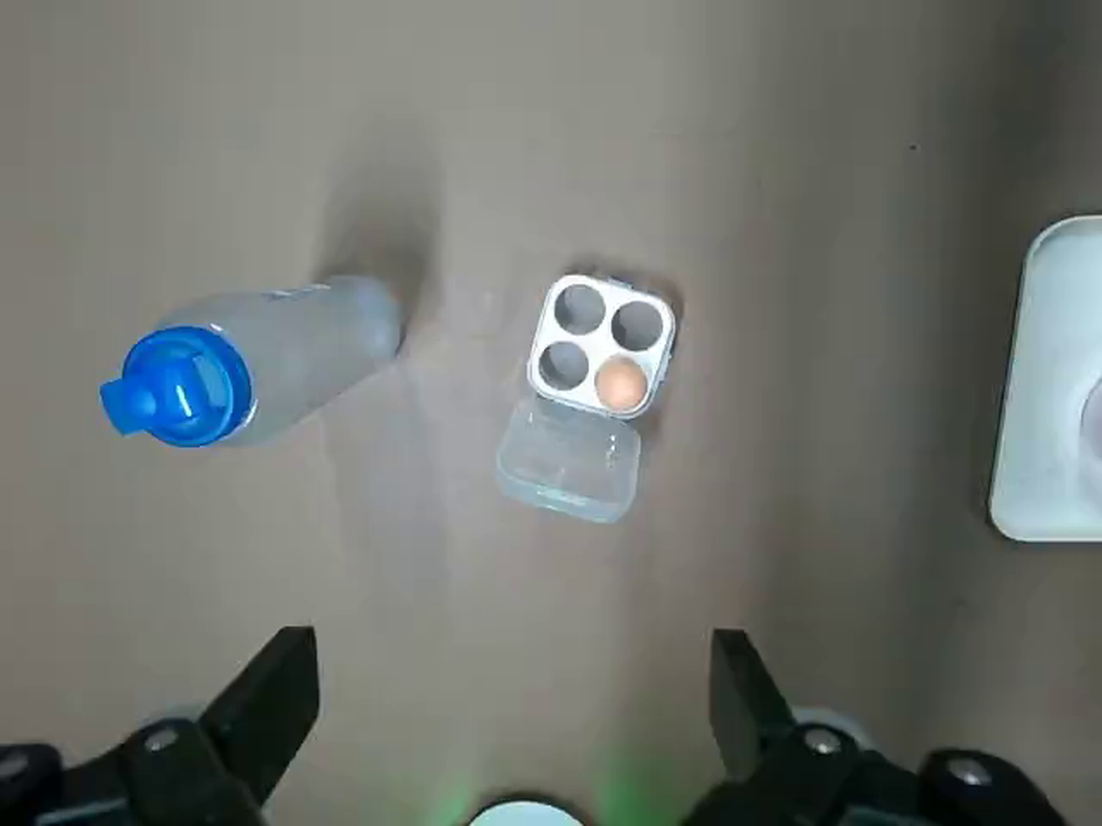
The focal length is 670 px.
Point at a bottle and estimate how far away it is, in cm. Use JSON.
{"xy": [235, 365], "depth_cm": 34.5}
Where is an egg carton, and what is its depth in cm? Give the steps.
Pixel: (594, 319)
Opposite edges: (538, 328), (668, 364)
Span in pixels = sqrt((668 - 538)^2 + (364 - 328)^2) = 135 px
Physical span: about 10.6 cm
Depth = focal length * physical span / span in pixels = 670 * 10.6 / 135 = 52.6 cm
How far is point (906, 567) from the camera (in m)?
0.590
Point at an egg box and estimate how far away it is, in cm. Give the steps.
Pixel: (569, 451)
Opposite edges: (529, 380), (642, 411)
Span in pixels = sqrt((642 - 529)^2 + (411 - 380)^2) = 117 px
Physical span: about 9.4 cm
Depth = focal length * physical span / span in pixels = 670 * 9.4 / 117 = 53.8 cm
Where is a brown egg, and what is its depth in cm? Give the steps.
Pixel: (622, 382)
Opposite edges: (601, 365), (639, 403)
Span in pixels = sqrt((639 - 601)^2 + (403 - 365)^2) = 54 px
Physical span: about 4.2 cm
Depth = focal length * physical span / span in pixels = 670 * 4.2 / 54 = 52.1 cm
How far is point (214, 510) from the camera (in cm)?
62.7
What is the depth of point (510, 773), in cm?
67.8
